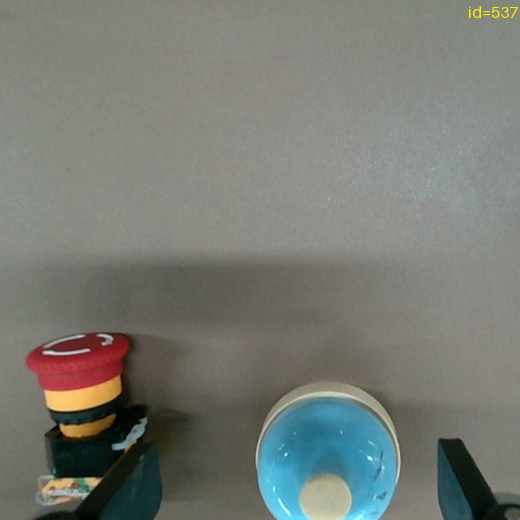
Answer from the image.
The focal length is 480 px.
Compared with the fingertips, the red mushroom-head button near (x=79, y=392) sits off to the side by 87 millimetres left.
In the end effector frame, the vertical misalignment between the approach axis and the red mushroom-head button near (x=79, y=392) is 12 millimetres up.
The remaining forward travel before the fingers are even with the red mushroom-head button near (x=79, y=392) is 24 millimetres.
